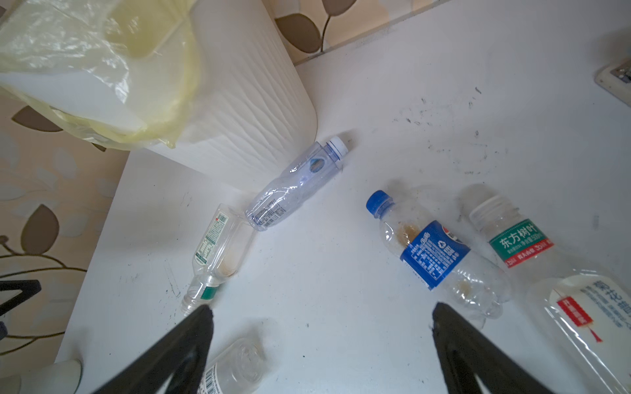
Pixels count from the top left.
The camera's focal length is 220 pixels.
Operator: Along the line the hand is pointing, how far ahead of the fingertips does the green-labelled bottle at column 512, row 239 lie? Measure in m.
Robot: 0.104 m.
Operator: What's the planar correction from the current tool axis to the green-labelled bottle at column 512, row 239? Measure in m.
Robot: To center the green-labelled bottle at column 512, row 239 on the tool axis, the gripper moves 0.176 m right and 0.039 m down.
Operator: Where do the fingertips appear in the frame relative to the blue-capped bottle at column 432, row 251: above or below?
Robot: In the frame, the fingertips are below the blue-capped bottle at column 432, row 251.
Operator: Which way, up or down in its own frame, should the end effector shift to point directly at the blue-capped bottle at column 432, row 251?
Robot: In the gripper frame, pointing straight at the blue-capped bottle at column 432, row 251 requires the gripper to move down.
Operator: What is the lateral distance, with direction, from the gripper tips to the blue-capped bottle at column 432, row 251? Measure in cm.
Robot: About 10.8 cm right.
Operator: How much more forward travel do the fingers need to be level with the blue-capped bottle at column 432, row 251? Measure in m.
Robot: 0.108 m from the fingertips.
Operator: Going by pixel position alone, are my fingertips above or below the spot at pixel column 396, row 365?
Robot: The fingertips appear above the spot at pixel column 396, row 365 in the camera image.
